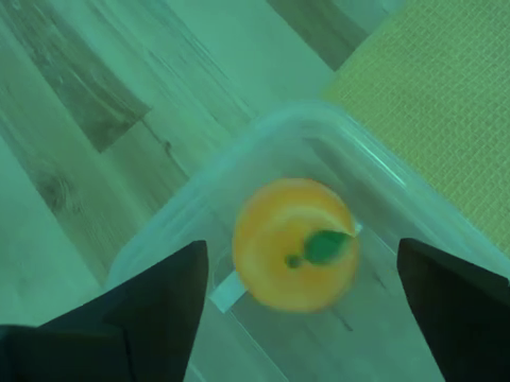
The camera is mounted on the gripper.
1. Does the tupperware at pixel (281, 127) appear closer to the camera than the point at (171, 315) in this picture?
No.
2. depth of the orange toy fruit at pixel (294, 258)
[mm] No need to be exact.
129
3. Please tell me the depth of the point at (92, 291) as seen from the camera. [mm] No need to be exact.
196
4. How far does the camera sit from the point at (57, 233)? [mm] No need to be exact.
205
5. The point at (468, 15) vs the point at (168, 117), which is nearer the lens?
point at (468, 15)
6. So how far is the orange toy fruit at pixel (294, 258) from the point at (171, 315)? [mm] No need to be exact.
62
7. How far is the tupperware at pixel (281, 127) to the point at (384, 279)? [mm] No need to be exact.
92
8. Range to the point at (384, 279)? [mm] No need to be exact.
166
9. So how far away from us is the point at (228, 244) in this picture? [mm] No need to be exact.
184
